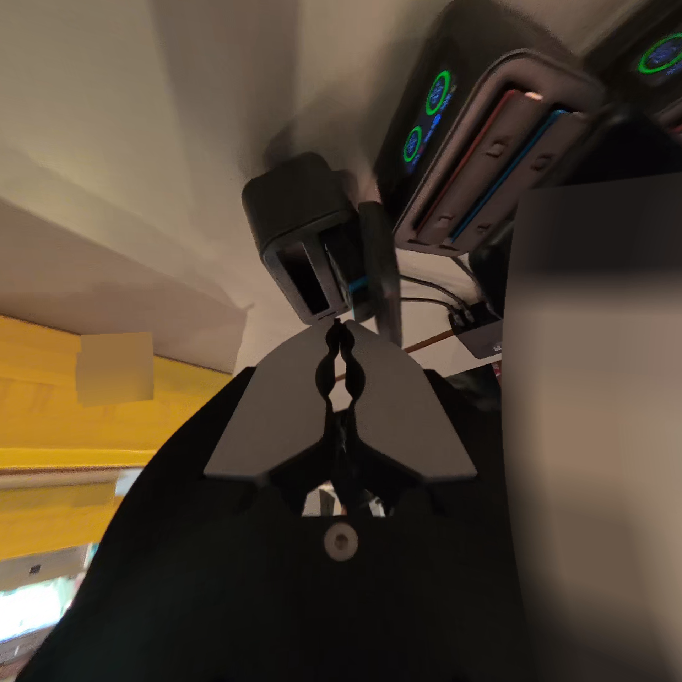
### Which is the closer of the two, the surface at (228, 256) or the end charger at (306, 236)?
the end charger at (306, 236)

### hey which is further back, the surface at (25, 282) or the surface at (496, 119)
the surface at (25, 282)

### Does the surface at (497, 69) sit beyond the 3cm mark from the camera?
yes

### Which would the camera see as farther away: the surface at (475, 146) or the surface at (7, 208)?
the surface at (7, 208)

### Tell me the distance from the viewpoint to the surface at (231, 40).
approx. 10.5cm

